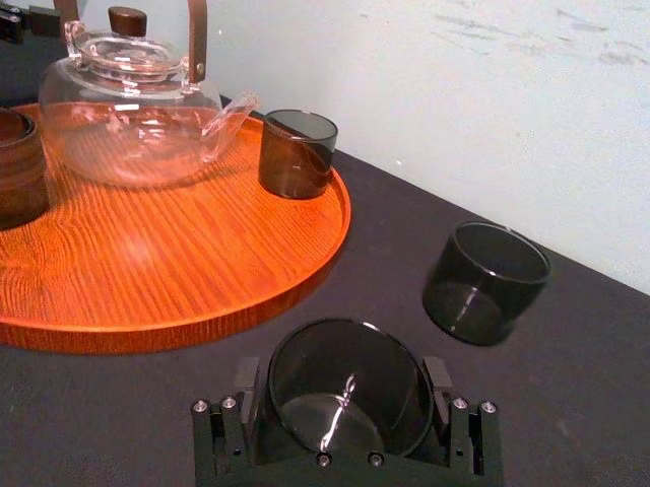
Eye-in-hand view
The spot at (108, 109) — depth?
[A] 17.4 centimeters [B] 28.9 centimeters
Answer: [B] 28.9 centimeters
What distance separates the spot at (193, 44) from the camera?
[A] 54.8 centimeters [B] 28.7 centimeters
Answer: [B] 28.7 centimeters
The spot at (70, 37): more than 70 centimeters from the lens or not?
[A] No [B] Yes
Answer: [A] No
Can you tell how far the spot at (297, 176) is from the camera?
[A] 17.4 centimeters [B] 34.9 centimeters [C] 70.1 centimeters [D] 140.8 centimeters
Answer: [B] 34.9 centimeters
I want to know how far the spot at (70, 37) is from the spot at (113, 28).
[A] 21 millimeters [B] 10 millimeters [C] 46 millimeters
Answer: [C] 46 millimeters
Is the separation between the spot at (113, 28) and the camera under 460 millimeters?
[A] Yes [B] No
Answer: [A] Yes
